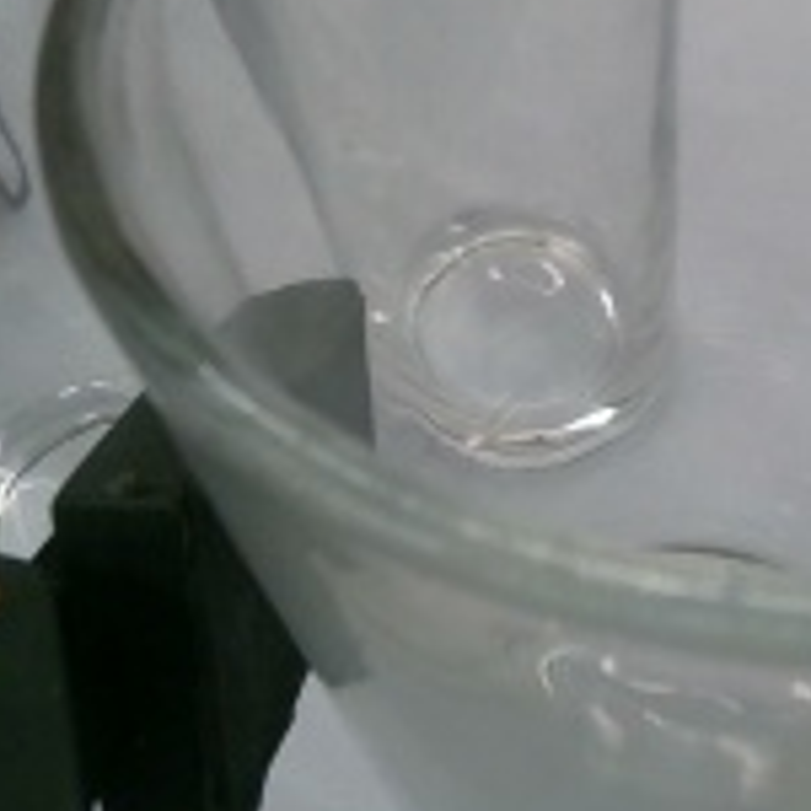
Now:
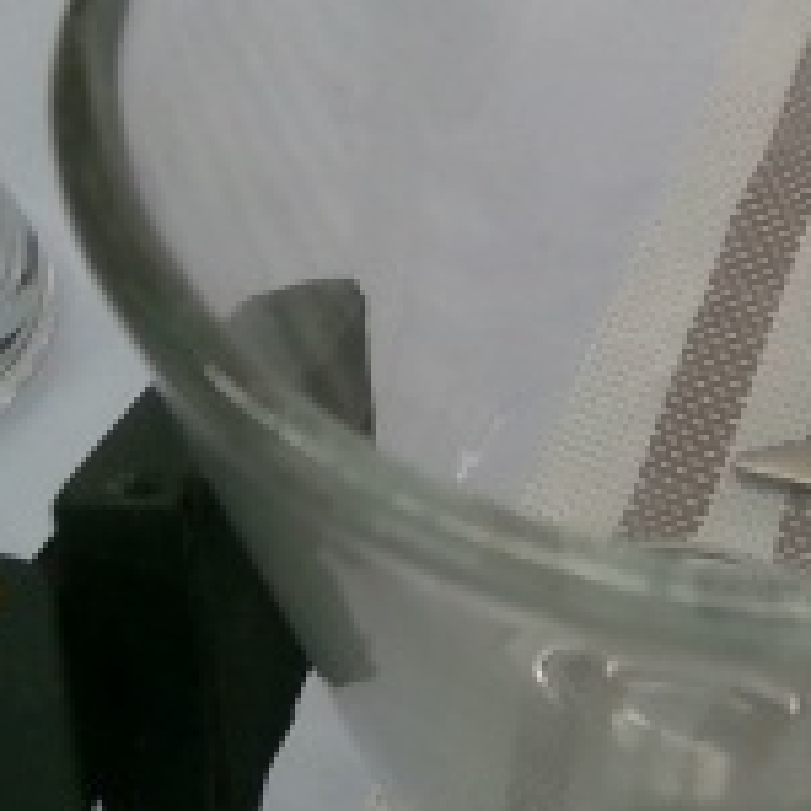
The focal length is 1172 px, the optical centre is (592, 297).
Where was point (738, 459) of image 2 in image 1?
out of view
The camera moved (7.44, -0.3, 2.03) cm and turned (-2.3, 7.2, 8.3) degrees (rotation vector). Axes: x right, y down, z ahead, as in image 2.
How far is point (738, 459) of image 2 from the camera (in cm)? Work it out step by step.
Match in image 1: out of view, so can't triangulate
Depth by eye ≈ 16.6 cm
